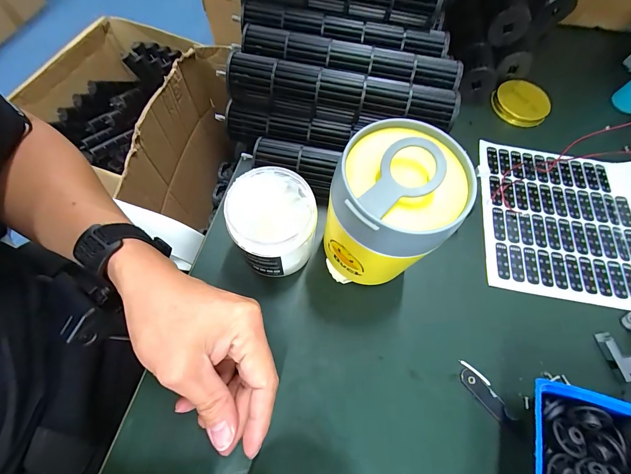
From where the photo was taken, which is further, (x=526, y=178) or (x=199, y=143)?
(x=199, y=143)

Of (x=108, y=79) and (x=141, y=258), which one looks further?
(x=108, y=79)

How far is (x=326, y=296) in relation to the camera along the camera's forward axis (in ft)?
0.931

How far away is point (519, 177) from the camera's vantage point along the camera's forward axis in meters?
0.358

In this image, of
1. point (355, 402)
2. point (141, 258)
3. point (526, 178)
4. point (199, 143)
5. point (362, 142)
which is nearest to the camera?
point (362, 142)

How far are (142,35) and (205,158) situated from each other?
565 millimetres

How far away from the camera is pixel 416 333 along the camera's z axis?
276mm

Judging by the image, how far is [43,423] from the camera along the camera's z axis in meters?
0.298

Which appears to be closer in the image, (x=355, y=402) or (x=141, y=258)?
(x=141, y=258)

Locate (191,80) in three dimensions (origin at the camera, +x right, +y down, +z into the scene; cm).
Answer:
(-35.5, -44.8, 85.4)

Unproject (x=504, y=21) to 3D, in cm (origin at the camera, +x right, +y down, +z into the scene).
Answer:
(23.7, -27.0, 37.4)

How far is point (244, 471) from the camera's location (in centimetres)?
22.9

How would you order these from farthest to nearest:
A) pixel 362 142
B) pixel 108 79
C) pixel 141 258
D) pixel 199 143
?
pixel 108 79, pixel 199 143, pixel 141 258, pixel 362 142

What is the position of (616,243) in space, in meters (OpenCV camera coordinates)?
(0.332, 0.007, 0.328)

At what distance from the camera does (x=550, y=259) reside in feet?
1.043

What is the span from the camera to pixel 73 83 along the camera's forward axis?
3.710 feet

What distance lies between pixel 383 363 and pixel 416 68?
295mm

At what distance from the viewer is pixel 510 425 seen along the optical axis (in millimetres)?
251

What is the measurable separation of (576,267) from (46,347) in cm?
56.8

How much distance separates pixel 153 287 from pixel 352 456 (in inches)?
7.95

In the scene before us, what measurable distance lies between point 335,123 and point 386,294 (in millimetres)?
181

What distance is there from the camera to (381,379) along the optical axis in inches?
10.22

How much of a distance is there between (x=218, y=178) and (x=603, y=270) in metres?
0.987
